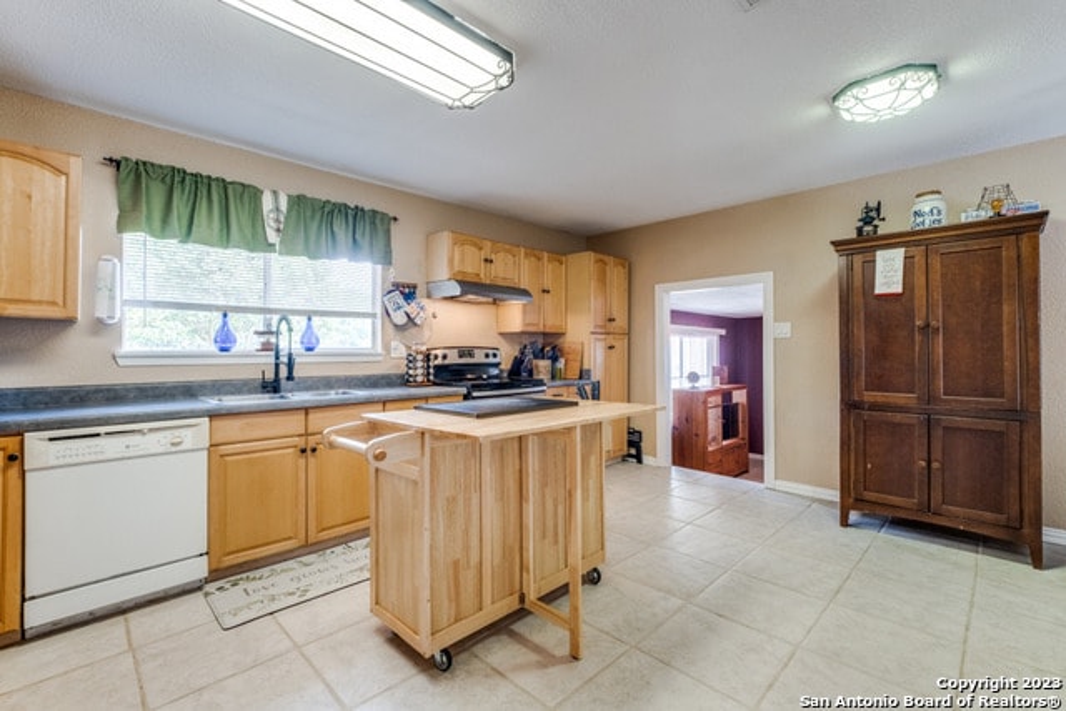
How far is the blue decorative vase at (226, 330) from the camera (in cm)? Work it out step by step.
Endpoints: (225, 311), (225, 353)
Actual size: about 26.3 cm
Size in the image = 353 - 311 = 42 px
Focal length: about 460 px
Depth = focal length * actual size / size in the image = 460 * 26.3 / 42 = 288.0 cm
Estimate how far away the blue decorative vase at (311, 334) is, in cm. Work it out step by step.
Endpoints: (306, 317), (315, 351)
Actual size: about 24.7 cm
Size in the image = sqrt((315 - 306)^2 + (351 - 317)^2) = 35 px
Depth = focal length * actual size / size in the image = 460 * 24.7 / 35 = 324.6 cm
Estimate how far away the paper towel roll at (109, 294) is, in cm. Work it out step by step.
Endpoints: (109, 255), (107, 324)
Actual size: about 36.8 cm
Size in the image = sqrt((109 - 107)^2 + (324 - 255)^2) = 69 px
Depth = focal length * actual size / size in the image = 460 * 36.8 / 69 = 245.3 cm
